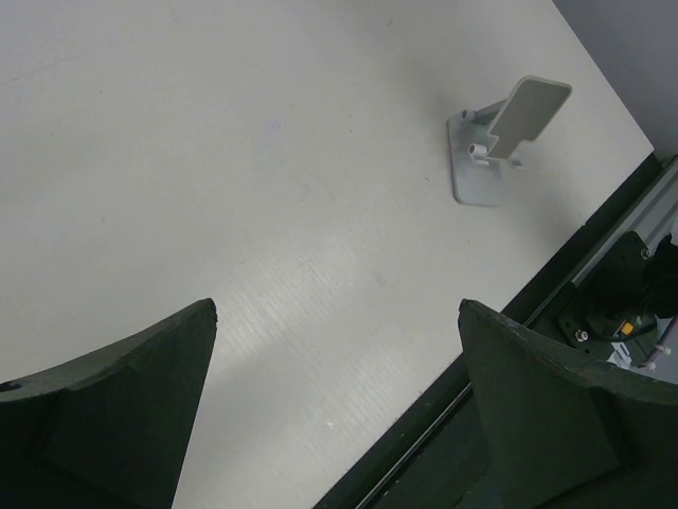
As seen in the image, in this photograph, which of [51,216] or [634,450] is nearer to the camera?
[634,450]

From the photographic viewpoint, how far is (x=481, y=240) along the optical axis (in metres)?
0.472

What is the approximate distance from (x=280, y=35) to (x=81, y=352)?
355mm

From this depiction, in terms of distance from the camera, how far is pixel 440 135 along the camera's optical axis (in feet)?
1.578

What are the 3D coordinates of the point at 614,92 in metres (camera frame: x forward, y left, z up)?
(0.612, -0.407, 0.251)

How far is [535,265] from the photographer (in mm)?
492

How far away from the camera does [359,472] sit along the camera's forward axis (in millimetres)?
376

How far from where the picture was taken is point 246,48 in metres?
0.417

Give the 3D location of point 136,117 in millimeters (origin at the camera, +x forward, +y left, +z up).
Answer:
(367, 183, 128)

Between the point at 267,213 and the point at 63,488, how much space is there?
13.10 inches

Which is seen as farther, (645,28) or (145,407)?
(645,28)

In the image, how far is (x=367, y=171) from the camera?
438 mm

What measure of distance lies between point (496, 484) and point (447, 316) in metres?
0.173

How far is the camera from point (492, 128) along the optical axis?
420 mm

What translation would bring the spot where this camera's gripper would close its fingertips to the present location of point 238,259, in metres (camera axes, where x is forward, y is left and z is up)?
(0.225, 0.091, 0.019)

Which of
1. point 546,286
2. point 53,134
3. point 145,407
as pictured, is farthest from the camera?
point 546,286

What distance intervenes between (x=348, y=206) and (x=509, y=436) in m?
0.335

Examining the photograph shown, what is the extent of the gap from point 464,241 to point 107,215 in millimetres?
353

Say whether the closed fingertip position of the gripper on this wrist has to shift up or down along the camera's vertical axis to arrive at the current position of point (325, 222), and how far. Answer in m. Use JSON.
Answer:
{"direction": "up", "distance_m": 0.056}

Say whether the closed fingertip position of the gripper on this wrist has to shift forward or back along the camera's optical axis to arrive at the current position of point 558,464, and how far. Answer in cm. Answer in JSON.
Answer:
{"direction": "back", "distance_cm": 6.9}

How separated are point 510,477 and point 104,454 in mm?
94

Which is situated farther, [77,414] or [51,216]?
[51,216]

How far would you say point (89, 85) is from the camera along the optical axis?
0.359m

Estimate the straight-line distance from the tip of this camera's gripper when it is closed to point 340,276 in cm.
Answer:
25.5

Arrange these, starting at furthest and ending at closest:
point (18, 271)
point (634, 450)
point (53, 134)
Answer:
point (53, 134) > point (18, 271) > point (634, 450)

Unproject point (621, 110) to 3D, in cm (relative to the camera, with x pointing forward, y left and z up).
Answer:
(60.6, -41.3, 22.2)

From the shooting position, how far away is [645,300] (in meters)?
0.437
